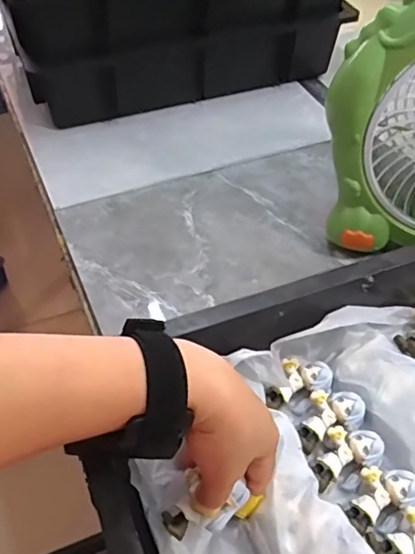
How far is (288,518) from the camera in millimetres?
356

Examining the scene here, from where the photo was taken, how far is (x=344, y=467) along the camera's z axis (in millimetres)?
397

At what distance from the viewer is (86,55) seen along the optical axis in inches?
25.10

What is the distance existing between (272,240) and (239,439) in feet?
1.05

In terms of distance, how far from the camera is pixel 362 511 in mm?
370

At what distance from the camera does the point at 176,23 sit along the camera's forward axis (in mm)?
633

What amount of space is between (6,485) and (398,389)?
1378mm

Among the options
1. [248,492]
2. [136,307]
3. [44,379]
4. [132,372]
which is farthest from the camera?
[136,307]

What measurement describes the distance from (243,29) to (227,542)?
588 millimetres

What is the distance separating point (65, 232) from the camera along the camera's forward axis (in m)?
0.58

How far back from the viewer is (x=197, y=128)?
2.326ft

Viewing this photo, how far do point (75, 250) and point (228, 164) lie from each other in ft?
0.72

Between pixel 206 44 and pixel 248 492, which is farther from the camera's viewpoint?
pixel 206 44

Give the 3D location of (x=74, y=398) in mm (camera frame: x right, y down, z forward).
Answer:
(-59, 54, 231)

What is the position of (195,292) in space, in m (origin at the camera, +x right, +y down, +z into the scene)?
(-0.012, 0.015, 0.526)

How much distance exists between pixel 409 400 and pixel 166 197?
1.100ft

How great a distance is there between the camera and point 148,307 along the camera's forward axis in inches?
19.97

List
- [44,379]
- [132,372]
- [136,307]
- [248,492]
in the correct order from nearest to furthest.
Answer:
1. [44,379]
2. [132,372]
3. [248,492]
4. [136,307]

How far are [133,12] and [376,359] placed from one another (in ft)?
1.42

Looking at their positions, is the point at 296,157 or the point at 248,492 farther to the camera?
the point at 296,157

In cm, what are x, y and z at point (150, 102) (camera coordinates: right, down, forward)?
(-7.5, -22.2, 70.9)

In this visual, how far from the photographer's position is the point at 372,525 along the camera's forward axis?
367mm

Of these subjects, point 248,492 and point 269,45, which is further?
point 269,45
